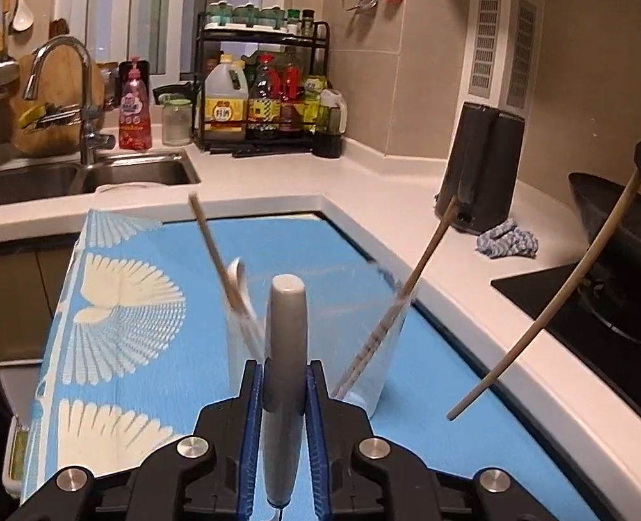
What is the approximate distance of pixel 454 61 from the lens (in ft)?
2.98

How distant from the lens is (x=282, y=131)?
113.9 centimetres

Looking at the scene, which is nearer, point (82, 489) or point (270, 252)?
point (82, 489)

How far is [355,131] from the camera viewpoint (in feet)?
3.50

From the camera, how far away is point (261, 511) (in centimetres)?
26.1

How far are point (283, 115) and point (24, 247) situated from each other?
31.83 inches

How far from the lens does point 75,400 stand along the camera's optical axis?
1.019ft

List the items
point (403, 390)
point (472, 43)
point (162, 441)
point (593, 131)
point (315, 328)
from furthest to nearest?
1. point (472, 43)
2. point (593, 131)
3. point (403, 390)
4. point (162, 441)
5. point (315, 328)

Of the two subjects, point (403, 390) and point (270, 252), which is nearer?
point (403, 390)

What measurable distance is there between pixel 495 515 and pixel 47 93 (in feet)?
4.14

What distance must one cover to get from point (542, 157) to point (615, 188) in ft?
1.14

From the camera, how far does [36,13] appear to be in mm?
764

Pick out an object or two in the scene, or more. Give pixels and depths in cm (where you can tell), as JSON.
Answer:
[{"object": "sink", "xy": [79, 175], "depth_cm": 87.8}, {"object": "white spoon", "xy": [239, 278]}, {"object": "black kettle", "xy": [476, 170], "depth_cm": 64.3}, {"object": "white-handled fork", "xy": [285, 330], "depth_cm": 10.6}, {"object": "blue mat", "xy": [131, 342], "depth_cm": 41.2}, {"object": "clear cup", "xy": [374, 361]}]

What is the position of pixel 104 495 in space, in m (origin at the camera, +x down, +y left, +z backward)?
(0.048, 0.043, -0.061)

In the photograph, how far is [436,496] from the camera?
2.46 inches

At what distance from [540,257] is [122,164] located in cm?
104.3

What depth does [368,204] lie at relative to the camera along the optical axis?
784mm

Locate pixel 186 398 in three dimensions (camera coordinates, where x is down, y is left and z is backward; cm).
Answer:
(13.8, 13.2, -36.0)
